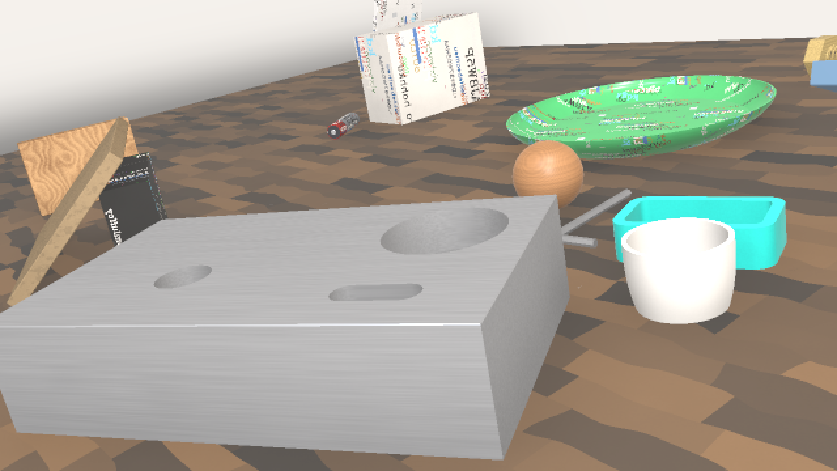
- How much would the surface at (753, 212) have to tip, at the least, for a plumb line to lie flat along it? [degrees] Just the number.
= 0
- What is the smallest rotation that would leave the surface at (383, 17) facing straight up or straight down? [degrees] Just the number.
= 68
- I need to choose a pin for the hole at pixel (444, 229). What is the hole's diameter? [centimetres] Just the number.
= 5
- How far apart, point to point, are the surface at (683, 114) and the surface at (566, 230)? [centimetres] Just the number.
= 23
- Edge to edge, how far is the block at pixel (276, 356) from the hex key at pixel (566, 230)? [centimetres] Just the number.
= 6
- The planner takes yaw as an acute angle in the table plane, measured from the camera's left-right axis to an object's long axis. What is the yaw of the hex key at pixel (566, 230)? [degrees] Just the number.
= 46
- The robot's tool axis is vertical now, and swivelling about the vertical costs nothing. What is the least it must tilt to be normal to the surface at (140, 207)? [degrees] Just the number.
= 90
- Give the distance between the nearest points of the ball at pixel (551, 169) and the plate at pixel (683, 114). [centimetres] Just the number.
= 5
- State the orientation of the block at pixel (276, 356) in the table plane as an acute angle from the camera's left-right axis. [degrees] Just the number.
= 20
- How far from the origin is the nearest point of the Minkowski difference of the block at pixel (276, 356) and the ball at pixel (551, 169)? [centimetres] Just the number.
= 10
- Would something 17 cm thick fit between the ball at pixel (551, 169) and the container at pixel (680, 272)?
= No
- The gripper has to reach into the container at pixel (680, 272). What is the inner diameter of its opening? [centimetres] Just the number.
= 4
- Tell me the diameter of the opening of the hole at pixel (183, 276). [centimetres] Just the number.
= 2
